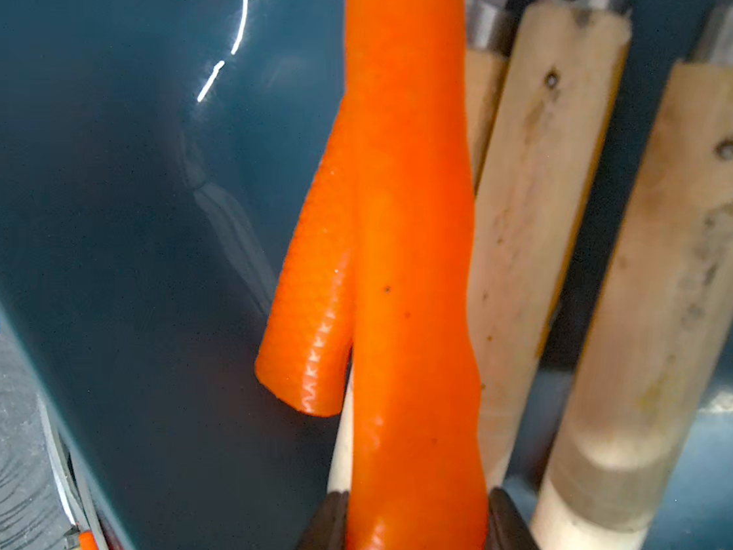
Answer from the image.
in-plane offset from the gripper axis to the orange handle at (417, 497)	0.000 m to the left, 0.018 m up
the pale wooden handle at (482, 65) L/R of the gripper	right
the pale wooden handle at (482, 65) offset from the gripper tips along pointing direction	0.030 m
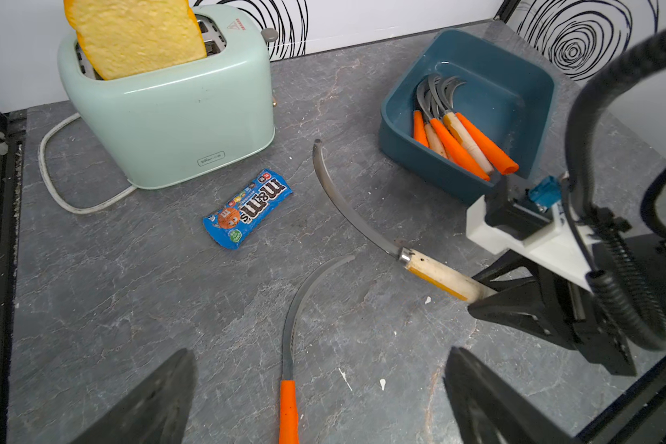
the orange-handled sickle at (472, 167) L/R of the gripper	right
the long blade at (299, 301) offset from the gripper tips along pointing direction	0.196 m
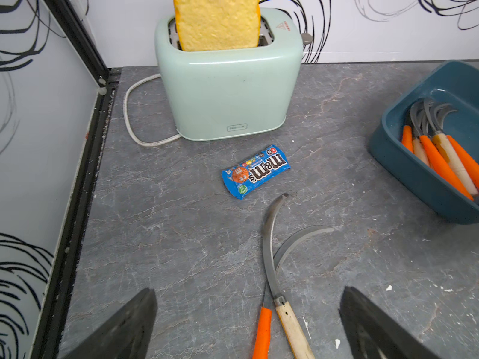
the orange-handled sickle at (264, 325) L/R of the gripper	right
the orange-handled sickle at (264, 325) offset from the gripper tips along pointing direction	0.098 m
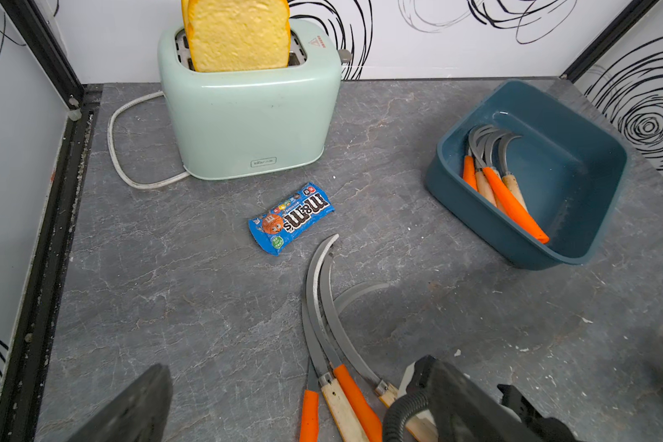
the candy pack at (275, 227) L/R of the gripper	left
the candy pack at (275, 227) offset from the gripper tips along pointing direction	0.282 m
